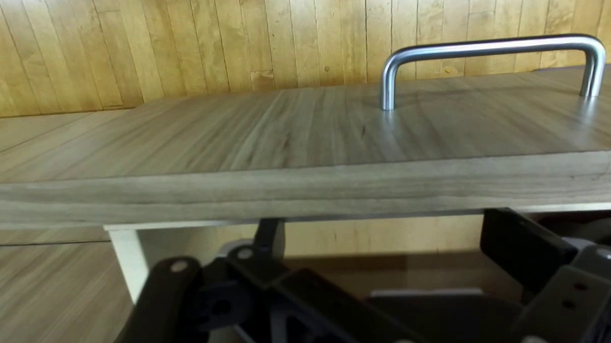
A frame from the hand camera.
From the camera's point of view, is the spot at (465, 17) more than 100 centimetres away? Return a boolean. false
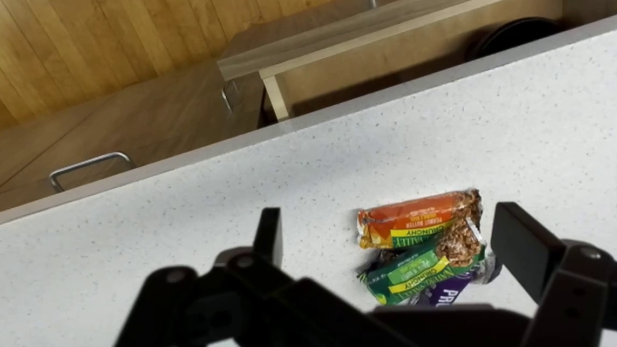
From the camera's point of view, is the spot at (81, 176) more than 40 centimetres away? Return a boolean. true
